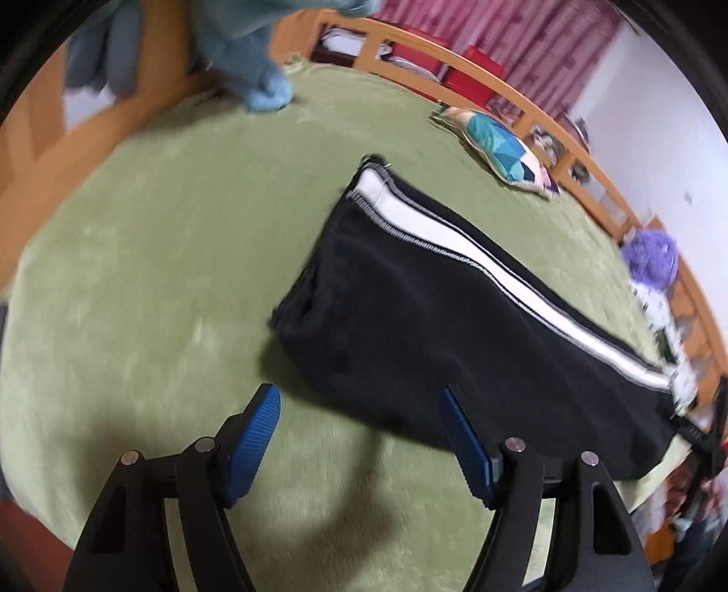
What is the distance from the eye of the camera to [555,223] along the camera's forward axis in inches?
23.30

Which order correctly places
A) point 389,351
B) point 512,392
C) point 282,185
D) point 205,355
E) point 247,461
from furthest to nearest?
1. point 282,185
2. point 512,392
3. point 389,351
4. point 205,355
5. point 247,461

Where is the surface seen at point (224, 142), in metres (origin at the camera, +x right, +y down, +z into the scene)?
(-0.165, -0.212, 0.264)

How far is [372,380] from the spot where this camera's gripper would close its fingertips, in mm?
26

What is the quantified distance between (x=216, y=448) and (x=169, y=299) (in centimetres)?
12.3

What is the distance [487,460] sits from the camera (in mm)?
66

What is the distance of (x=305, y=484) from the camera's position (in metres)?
0.125

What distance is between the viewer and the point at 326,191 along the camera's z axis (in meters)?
0.271

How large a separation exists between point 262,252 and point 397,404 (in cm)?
14.4

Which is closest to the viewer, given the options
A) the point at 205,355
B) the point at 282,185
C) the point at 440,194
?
the point at 205,355

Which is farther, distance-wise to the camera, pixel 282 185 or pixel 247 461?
pixel 282 185

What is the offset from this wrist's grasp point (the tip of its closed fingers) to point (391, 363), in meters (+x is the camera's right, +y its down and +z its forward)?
(0.019, -0.007, 0.034)

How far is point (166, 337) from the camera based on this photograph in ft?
0.447

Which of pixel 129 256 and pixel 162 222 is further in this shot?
pixel 162 222

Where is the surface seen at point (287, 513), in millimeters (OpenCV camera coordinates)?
(-36, 99, 113)

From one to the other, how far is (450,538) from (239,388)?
0.159 m

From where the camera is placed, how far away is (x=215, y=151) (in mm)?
248

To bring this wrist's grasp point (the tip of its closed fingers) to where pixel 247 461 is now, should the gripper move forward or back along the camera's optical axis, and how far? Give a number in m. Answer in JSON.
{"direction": "back", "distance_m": 0.056}

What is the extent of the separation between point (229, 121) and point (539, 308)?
1.548 ft

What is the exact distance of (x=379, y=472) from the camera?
0.143 meters

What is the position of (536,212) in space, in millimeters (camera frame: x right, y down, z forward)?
(430, -253, 551)

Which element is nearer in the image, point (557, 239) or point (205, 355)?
point (205, 355)

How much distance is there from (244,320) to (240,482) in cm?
11.5

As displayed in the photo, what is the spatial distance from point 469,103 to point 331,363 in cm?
109.3

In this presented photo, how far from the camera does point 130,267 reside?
0.146 metres

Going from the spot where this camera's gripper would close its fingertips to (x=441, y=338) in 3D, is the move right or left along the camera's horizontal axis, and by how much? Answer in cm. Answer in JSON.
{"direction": "right", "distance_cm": 5.7}

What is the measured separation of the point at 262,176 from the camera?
250 millimetres
